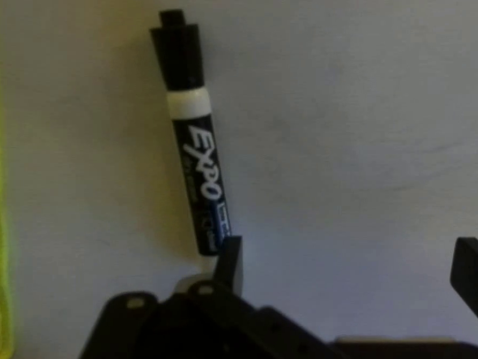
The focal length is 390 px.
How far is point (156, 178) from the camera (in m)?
0.183
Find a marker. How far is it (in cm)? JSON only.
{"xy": [176, 36], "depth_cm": 14.7}
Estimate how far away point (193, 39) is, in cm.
15.0
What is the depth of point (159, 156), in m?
0.179
